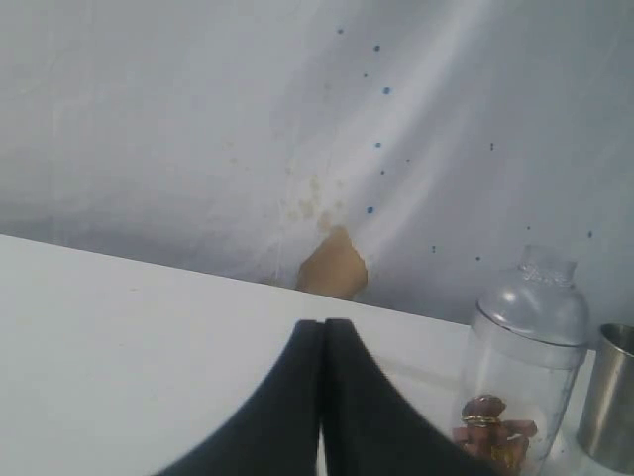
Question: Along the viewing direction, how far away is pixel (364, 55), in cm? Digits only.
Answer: 75

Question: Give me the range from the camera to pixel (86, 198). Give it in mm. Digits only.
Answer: 836

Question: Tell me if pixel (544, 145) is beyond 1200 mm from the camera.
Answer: No.

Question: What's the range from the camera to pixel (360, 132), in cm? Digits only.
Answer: 78

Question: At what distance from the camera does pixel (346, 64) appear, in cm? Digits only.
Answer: 75

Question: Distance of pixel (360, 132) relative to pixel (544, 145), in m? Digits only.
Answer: 0.29

